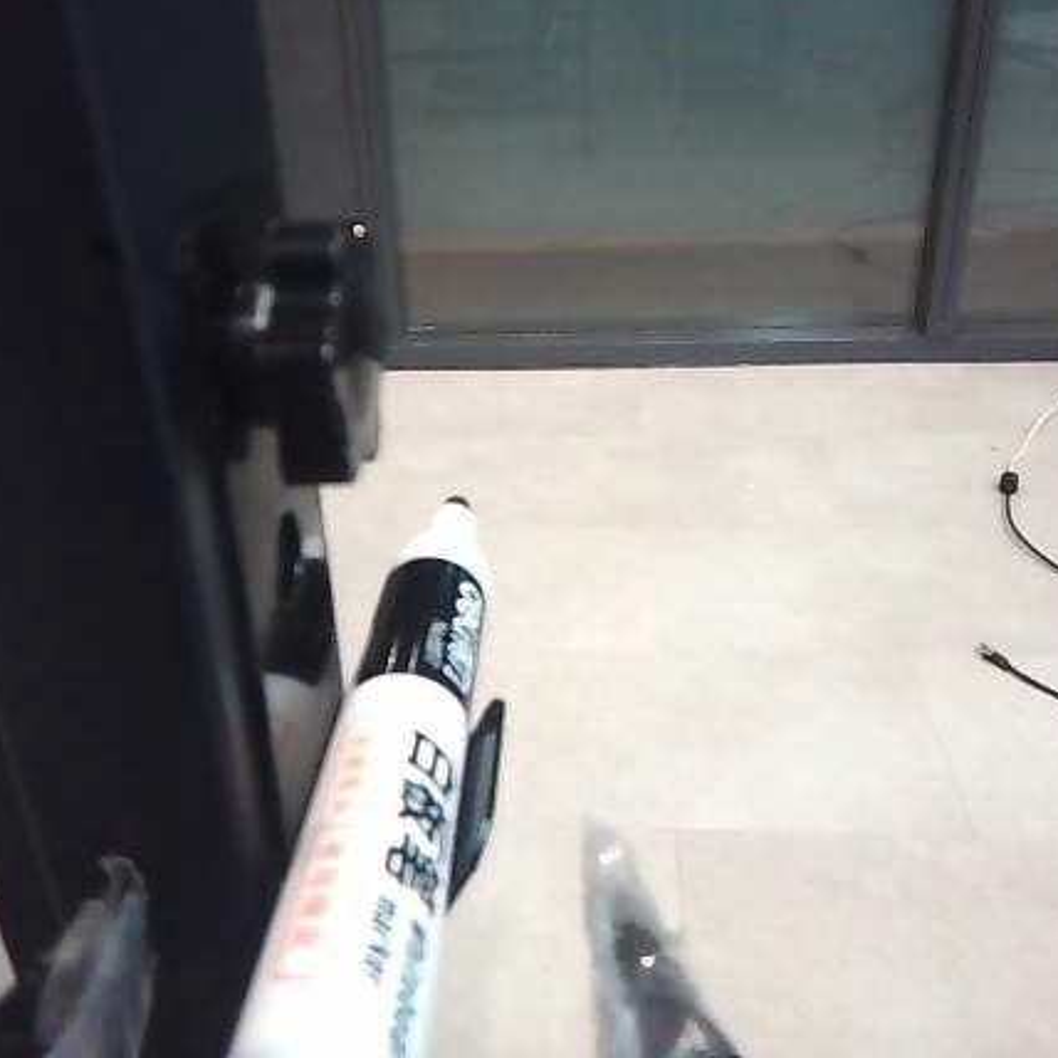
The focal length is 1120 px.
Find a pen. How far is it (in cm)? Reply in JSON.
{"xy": [389, 824], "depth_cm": 10.5}
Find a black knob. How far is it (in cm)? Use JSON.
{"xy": [300, 344], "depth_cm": 8.6}
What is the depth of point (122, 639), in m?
0.091
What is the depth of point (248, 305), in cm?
8.6
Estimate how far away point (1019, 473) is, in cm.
176.2
